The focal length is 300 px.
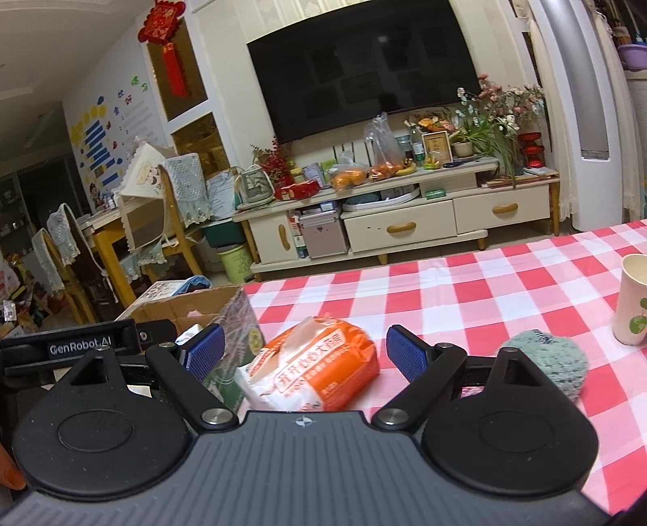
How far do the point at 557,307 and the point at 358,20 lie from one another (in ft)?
5.066

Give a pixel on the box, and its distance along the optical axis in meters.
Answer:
[190,312], 0.411 meters

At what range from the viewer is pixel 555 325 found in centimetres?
24.6

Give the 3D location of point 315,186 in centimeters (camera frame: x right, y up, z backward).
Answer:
(3.7, 33.0, -141.9)

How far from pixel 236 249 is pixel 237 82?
3.277 ft

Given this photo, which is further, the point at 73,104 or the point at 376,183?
the point at 73,104

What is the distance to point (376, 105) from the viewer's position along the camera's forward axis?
4.431 feet

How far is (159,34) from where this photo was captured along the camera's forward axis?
1442 mm

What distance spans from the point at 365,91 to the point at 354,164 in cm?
39.5

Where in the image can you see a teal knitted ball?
[546, 364]

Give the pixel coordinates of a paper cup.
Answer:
(633,300)

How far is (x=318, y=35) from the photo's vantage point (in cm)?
126.0

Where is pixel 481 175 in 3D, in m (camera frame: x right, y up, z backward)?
(0.813, 0.371, -1.201)

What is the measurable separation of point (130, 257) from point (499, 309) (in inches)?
73.99

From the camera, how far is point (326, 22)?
3.981 ft

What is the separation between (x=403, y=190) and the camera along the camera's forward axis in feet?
4.322

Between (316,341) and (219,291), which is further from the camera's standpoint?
(219,291)

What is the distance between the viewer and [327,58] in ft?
4.286

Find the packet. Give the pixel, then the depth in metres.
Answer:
(311,370), 0.248 metres

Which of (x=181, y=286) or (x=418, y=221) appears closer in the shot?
(x=181, y=286)

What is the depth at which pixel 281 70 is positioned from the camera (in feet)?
4.595
